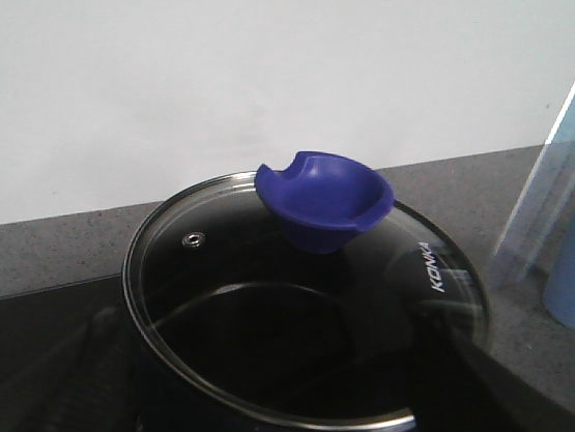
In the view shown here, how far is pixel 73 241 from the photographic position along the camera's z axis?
1.471 feet

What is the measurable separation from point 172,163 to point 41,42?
155mm

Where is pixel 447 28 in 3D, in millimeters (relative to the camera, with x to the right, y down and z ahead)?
(172, -203, 556)

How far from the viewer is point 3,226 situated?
1.476ft

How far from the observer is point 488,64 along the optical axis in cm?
62.1

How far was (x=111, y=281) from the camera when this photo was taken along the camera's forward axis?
0.418 meters

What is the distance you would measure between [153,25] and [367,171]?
261mm

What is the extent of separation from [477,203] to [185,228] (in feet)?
1.452

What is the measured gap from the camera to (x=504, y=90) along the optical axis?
0.664m

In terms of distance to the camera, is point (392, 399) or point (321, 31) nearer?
point (392, 399)

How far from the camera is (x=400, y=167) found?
25.67 inches

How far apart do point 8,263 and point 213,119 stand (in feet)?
0.707

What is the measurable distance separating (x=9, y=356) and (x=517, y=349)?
386 millimetres

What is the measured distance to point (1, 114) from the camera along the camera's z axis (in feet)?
1.285

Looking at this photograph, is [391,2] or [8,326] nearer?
[8,326]

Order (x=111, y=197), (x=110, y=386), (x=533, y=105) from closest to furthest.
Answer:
(x=110, y=386) < (x=111, y=197) < (x=533, y=105)

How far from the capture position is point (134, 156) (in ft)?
1.532

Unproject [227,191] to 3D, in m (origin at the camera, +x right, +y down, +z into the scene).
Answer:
(-0.034, -0.014, 0.290)

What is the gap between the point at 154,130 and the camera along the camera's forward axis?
1.510 ft

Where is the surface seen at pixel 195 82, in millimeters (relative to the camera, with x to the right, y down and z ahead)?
(-82, -119, 451)

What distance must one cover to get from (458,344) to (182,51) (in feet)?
1.284

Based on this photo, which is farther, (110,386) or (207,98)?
(207,98)

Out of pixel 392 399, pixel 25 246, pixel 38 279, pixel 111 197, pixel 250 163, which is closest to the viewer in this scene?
pixel 392 399
